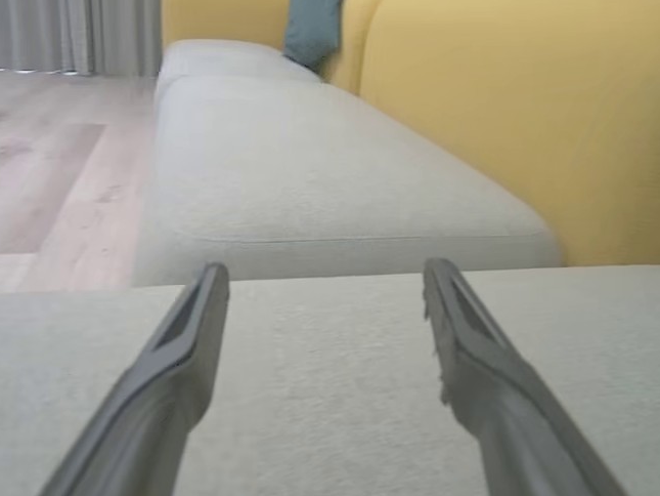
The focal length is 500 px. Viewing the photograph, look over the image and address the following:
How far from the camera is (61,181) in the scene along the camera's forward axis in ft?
5.009

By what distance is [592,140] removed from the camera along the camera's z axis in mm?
691

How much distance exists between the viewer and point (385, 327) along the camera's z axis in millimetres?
356

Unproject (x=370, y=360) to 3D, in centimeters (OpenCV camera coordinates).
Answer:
(2.6, 7.1, 32.0)

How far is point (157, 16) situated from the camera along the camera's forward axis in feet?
10.633

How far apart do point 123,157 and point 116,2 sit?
1.950 meters

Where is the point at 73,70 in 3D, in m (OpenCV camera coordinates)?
(-1.704, -1.180, 3.226)

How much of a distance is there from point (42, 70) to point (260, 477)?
3698 millimetres

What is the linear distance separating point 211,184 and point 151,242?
106 millimetres

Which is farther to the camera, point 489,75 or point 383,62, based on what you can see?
point 383,62

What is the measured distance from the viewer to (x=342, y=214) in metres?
0.616

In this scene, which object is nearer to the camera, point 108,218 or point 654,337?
point 654,337

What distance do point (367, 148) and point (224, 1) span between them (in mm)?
2078

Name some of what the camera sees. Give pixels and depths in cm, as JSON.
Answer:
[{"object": "yellow backrest", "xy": [587, 109], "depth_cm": 70.2}]

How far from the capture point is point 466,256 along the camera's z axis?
63.3cm

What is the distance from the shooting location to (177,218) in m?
0.587

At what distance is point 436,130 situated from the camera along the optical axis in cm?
110.4

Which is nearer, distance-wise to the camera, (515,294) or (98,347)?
(98,347)
